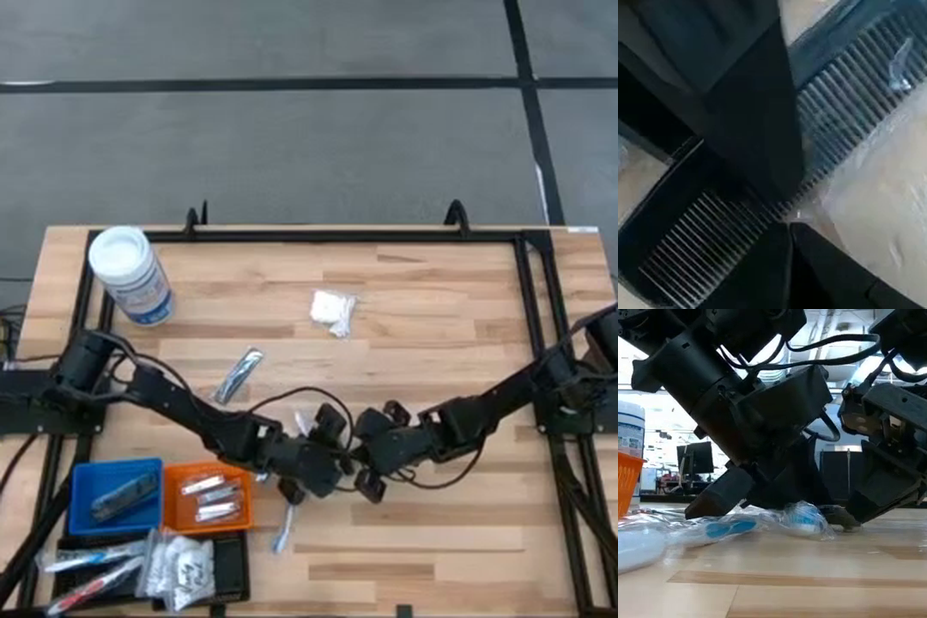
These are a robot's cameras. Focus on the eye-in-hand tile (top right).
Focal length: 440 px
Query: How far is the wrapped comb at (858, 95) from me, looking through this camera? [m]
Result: 0.110 m
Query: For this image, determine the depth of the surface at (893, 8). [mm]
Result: 109 mm
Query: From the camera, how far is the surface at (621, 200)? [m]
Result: 0.130 m
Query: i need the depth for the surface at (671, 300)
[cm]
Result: 10.6 cm
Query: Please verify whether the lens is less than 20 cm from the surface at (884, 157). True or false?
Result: true
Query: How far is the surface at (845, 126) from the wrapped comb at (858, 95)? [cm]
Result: 0.8 cm
